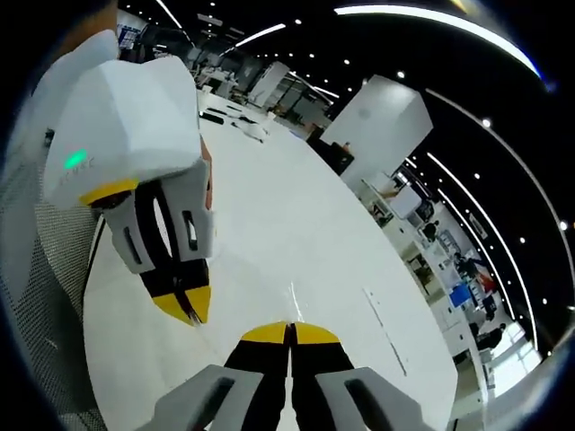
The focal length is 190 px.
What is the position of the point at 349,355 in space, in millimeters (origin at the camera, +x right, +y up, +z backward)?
(117, -240, -290)

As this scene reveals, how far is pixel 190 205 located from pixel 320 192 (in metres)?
0.731

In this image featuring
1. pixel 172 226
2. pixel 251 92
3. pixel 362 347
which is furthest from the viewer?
pixel 251 92

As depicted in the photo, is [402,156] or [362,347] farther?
[402,156]

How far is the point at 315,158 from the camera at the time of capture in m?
1.283

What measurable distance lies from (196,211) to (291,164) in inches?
31.12

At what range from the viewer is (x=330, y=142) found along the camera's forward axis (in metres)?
2.391

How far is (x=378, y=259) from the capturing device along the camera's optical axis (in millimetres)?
702

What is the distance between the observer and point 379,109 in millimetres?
2018

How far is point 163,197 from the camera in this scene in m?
0.094

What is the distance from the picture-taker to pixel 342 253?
21.38 inches

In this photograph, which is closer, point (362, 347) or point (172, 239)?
point (172, 239)

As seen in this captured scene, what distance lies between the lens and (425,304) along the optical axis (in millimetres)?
746

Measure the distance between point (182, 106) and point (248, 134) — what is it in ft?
2.780

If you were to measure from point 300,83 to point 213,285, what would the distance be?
20.438 ft

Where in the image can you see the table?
(296, 224)

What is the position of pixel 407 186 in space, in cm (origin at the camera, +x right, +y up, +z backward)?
(146.0, 53.1, -195.1)

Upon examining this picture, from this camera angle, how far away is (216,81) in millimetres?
3178
